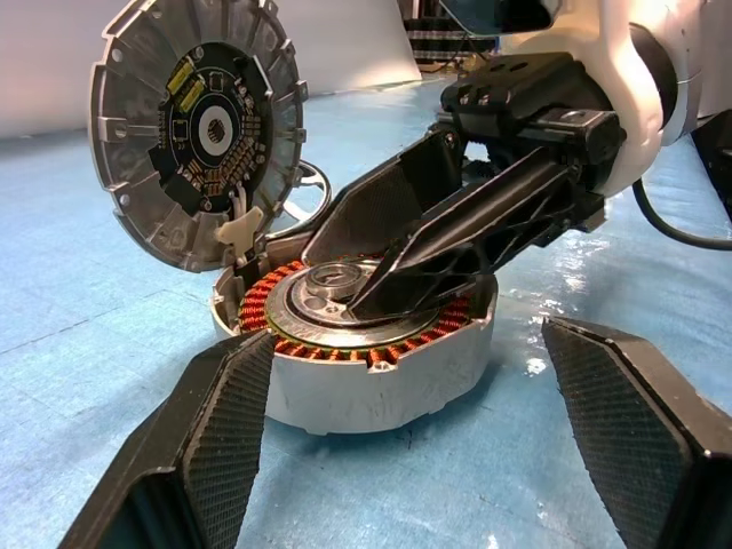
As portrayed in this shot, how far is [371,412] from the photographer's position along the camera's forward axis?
0.111 metres

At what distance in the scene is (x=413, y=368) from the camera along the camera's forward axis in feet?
0.360

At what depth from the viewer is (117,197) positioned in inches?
4.03

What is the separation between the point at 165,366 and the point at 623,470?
13.5 centimetres

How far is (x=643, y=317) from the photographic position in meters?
0.176

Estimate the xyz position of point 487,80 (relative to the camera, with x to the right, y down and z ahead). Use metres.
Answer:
(0.039, -0.064, 0.143)

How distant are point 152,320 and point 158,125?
0.299ft

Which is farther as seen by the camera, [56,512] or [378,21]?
[378,21]

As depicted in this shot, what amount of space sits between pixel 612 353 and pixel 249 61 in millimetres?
123

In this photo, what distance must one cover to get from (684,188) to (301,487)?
347mm

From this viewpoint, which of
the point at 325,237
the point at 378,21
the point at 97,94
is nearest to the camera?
the point at 97,94

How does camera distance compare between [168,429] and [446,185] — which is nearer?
[168,429]

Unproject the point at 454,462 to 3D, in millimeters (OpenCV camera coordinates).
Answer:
(23, 48, 118)

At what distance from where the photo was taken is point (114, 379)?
0.145 m

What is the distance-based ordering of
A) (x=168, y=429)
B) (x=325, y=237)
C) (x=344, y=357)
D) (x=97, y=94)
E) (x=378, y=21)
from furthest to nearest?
(x=378, y=21)
(x=325, y=237)
(x=344, y=357)
(x=97, y=94)
(x=168, y=429)

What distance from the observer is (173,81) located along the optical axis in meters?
0.112

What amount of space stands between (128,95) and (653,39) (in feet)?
0.531

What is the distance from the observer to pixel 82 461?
0.117 m

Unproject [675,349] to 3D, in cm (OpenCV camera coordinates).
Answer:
(10.9, 2.5, 15.8)

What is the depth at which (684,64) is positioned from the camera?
151mm

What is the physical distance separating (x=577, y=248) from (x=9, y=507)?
23.9cm

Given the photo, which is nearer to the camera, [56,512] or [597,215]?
[56,512]

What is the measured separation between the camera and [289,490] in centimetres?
11.0
